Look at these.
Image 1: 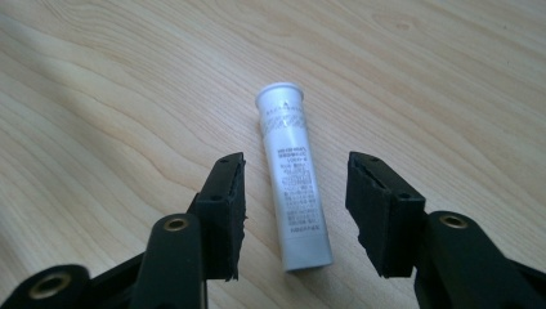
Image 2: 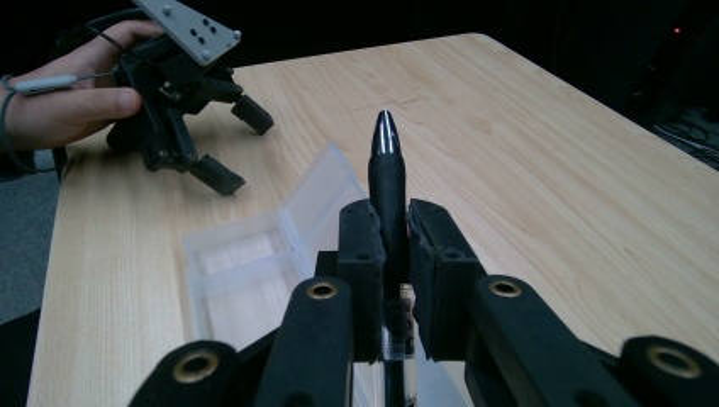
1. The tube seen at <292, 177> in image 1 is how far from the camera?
Around 12.4 cm.
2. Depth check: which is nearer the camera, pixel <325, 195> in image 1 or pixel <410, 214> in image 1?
Pixel <410, 214> in image 1.
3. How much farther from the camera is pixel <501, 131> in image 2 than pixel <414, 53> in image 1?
21.8 cm.
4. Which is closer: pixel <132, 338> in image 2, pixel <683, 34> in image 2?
Pixel <132, 338> in image 2.
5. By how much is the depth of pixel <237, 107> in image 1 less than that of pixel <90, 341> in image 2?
6.0 cm.
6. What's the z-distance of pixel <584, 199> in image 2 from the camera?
Around 33.9 cm.
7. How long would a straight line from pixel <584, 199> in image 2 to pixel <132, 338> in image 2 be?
Around 37.7 cm.
